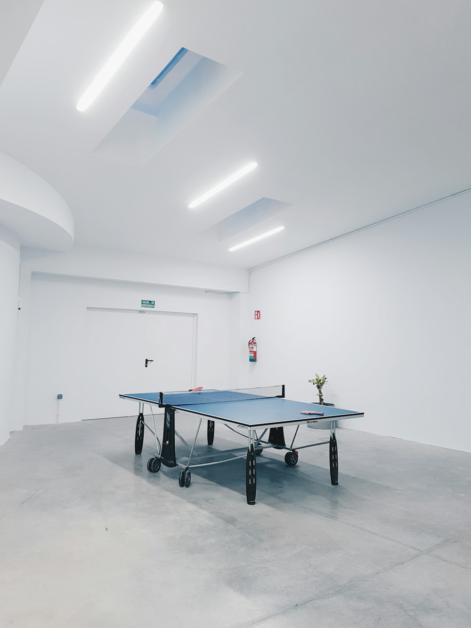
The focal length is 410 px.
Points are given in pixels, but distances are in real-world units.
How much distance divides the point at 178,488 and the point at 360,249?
513cm

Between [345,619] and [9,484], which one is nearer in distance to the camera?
[345,619]

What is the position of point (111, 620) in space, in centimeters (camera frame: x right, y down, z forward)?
(-60, 148, 196)

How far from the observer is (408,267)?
251 inches

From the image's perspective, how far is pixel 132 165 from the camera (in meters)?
4.83

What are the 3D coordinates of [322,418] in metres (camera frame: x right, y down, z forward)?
(0.81, 0.96, 3.75)

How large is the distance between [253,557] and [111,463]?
2.70m

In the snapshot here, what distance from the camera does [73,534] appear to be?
115 inches

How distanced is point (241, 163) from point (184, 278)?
15.6 feet

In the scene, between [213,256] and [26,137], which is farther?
[213,256]

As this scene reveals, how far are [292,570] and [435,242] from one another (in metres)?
5.10

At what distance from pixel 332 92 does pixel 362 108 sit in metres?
0.39

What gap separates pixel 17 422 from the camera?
275 inches

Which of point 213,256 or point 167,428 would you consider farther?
point 213,256

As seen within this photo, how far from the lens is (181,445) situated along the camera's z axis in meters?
5.89

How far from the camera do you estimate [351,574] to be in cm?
242

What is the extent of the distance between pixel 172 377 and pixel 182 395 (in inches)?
175

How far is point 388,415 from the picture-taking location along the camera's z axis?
21.2 ft

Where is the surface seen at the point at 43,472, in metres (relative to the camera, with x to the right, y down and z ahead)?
(-2.11, 1.74, 4.46)

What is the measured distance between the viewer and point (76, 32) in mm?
2916

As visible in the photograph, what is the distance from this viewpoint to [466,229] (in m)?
5.59

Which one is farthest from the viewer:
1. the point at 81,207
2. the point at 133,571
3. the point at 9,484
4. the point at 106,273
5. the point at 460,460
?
the point at 106,273

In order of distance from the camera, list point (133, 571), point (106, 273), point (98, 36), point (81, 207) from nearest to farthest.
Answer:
point (133, 571) → point (98, 36) → point (81, 207) → point (106, 273)
